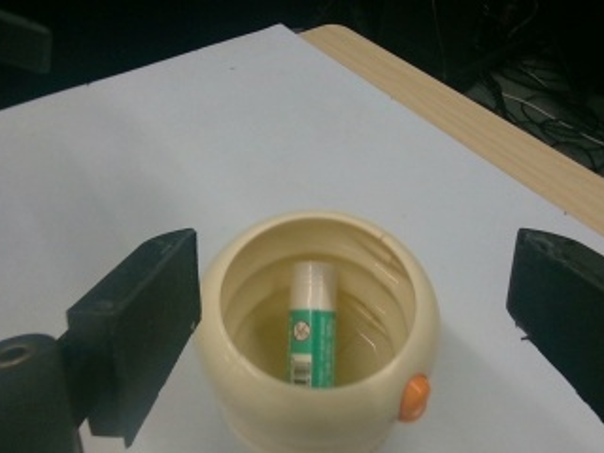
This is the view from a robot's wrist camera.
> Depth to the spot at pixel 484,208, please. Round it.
32 cm
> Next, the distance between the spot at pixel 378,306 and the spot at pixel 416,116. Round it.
27 cm
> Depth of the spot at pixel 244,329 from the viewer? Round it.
19 cm
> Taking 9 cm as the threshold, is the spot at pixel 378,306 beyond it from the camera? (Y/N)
Y
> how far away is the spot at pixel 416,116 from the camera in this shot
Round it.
40 cm
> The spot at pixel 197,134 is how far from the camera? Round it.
38 cm
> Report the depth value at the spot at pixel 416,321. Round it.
15 cm
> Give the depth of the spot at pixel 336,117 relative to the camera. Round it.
40 cm
